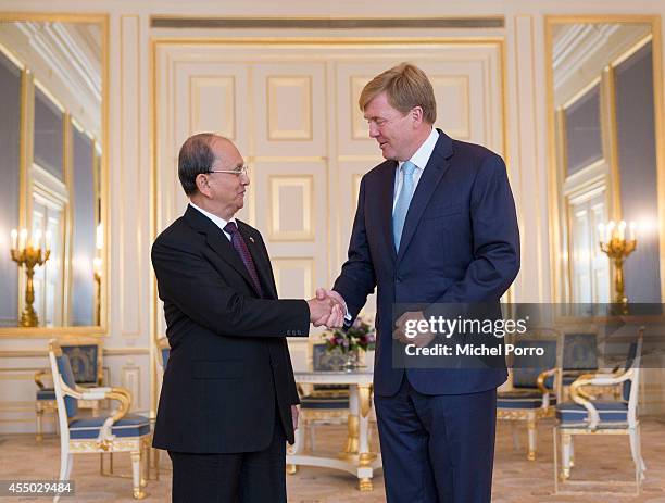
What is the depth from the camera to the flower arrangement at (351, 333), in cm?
572.3
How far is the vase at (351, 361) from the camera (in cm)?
577.0
